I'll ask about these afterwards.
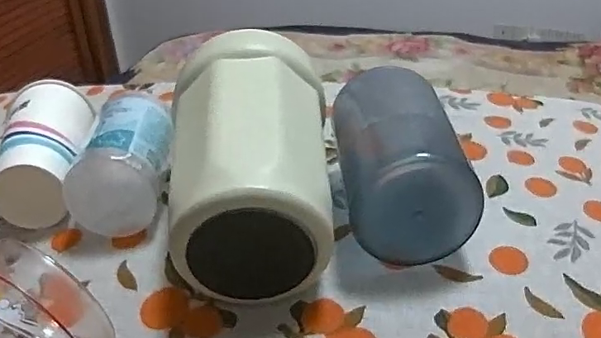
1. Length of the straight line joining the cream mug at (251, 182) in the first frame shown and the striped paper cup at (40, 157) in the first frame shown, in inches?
approx. 6.0 in
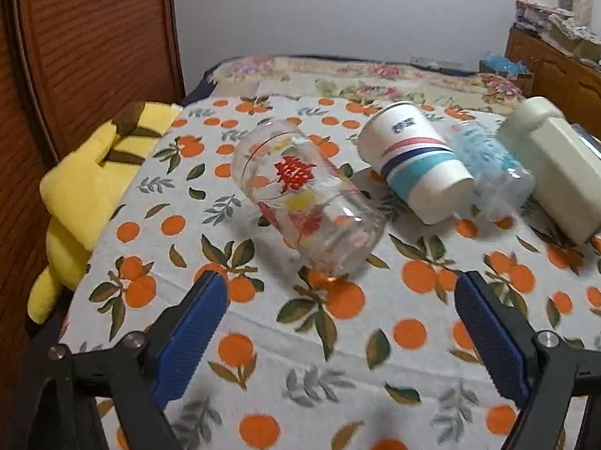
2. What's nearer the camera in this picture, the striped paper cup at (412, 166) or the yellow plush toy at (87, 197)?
the striped paper cup
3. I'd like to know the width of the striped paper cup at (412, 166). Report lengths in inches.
approx. 2.2 in
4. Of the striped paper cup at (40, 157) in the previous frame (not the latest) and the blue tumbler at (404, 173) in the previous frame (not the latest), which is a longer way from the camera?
the striped paper cup
